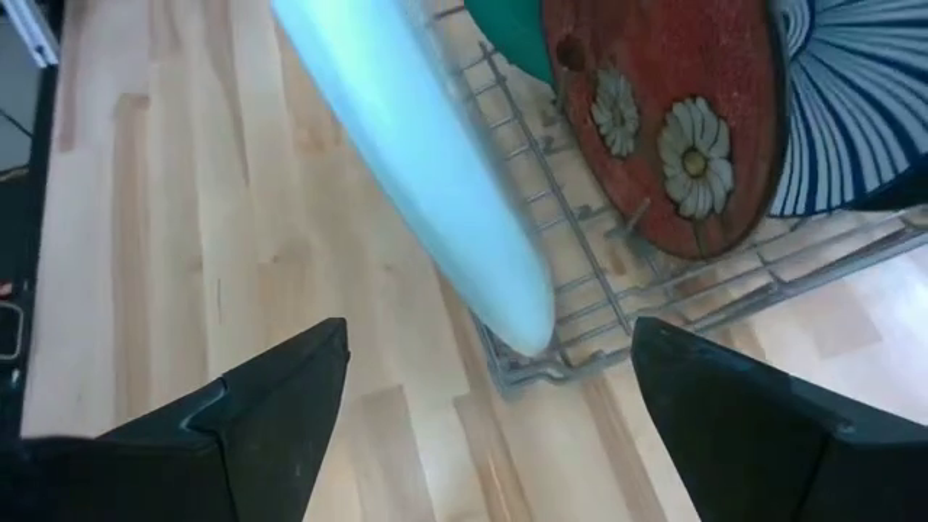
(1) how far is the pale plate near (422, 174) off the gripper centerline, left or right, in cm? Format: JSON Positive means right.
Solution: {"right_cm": -2.0}
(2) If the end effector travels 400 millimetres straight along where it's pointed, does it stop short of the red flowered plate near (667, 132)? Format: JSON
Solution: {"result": false}
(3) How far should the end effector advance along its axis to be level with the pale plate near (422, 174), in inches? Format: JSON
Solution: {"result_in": 0.8}
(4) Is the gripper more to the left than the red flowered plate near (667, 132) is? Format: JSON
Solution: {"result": true}
